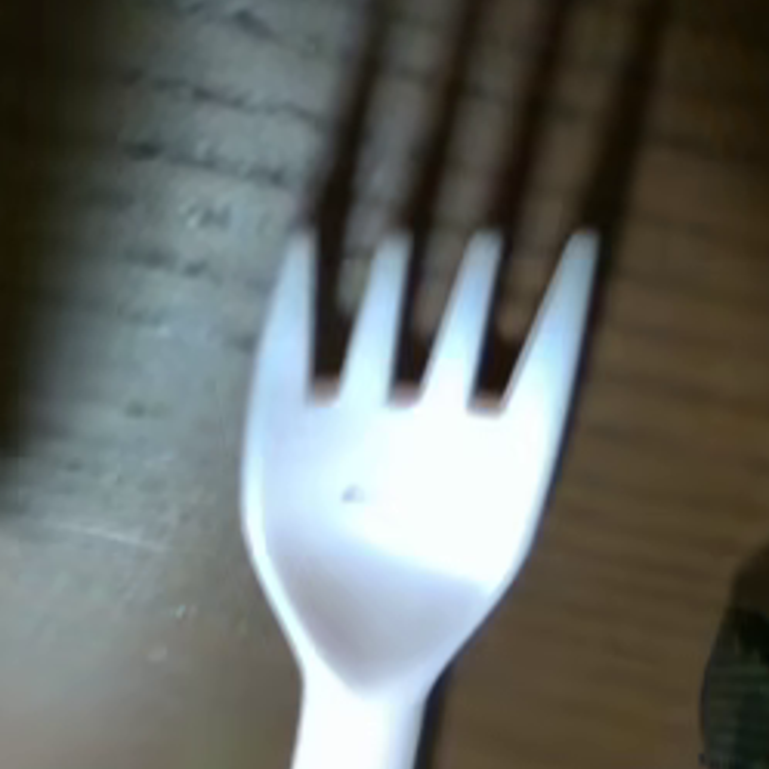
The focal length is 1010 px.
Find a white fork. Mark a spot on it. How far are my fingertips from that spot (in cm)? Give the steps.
Where the fingertips would meet: at (303, 685), depth ≈ 9.5 cm
White fork: at (393, 486), depth ≈ 8.8 cm
Forward = object depth - fingertip depth = 8.8 - 9.5 = -0.7 cm
Right of the fingertips ≈ 0.8 cm
Down from the fingertips ≈ -2.0 cm
Straight-line distance = √(forward² + right² + down²) = √((-0.7)² + 0.8² + (-2.0)²) = 2.3 cm
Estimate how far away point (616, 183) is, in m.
0.068
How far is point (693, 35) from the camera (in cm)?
6.1
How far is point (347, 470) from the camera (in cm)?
8.7
